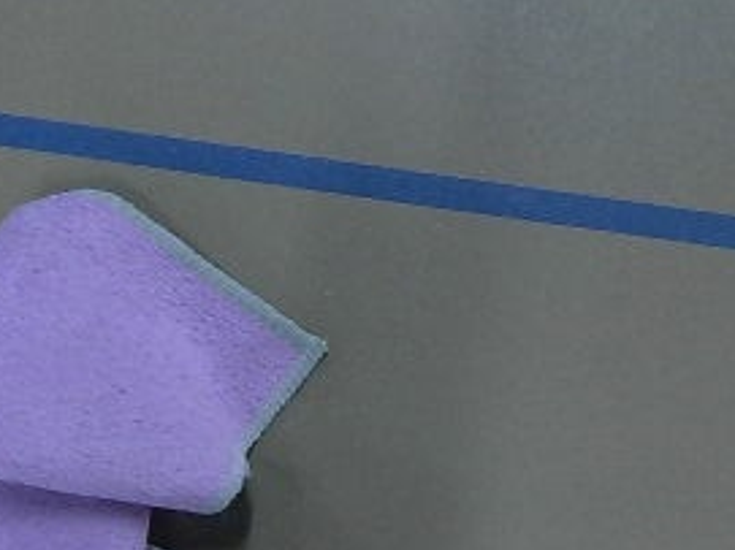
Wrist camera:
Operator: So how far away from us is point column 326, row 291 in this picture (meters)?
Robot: Around 0.39 meters.
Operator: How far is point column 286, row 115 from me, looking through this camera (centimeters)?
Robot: Approximately 40 centimeters.
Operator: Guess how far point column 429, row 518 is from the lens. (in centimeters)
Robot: It's roughly 37 centimeters from the lens.
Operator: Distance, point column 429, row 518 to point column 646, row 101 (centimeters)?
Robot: They're about 14 centimeters apart.
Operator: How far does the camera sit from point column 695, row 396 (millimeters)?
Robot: About 368 millimeters from the camera.
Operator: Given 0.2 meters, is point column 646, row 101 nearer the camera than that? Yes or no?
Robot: No
